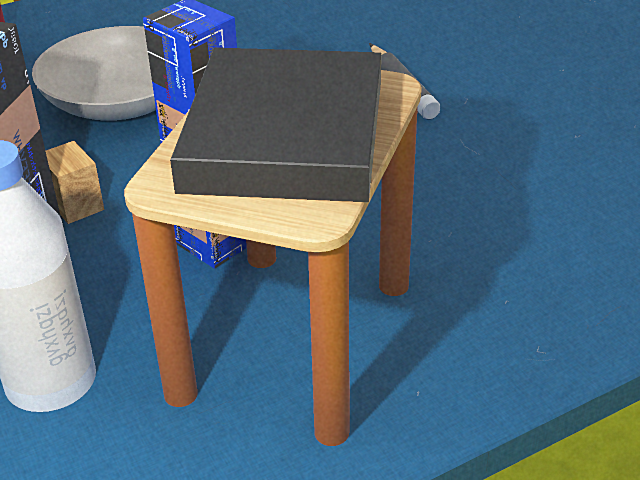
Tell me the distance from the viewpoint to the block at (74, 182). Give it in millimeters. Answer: 734 mm
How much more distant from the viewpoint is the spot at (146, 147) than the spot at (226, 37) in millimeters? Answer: 216 mm
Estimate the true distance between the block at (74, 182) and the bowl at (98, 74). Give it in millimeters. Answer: 216 mm
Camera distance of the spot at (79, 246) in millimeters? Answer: 728 mm
